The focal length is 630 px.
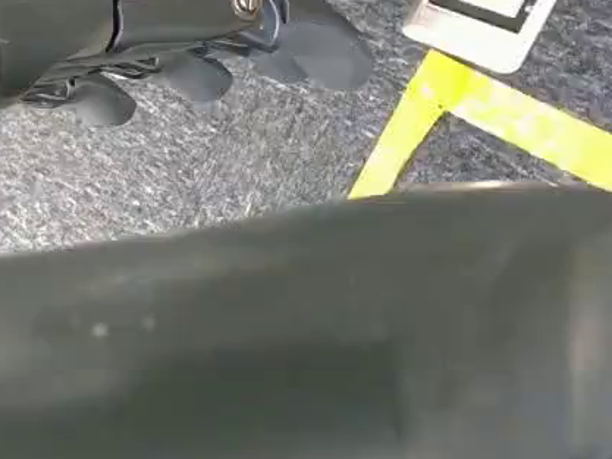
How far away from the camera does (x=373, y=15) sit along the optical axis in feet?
2.172

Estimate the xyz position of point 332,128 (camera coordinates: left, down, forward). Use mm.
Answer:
(-25, -106, 674)

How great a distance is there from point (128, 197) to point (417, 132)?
1.171ft

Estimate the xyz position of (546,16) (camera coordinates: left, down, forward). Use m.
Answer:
(-0.211, -0.191, 0.607)

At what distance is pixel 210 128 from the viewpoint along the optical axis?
2.391 ft

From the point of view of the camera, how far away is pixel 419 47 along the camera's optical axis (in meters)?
0.646

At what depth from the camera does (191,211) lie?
0.736 m

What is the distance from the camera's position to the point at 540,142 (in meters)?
0.605

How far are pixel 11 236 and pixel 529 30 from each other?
687 millimetres

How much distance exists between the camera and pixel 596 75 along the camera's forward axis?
23.33 inches

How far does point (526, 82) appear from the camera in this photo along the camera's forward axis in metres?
0.612

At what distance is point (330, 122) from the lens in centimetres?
67.6

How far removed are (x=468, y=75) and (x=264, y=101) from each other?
0.211 metres

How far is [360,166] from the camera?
26.09 inches

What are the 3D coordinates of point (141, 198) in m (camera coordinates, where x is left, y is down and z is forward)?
(0.205, -0.038, 0.762)
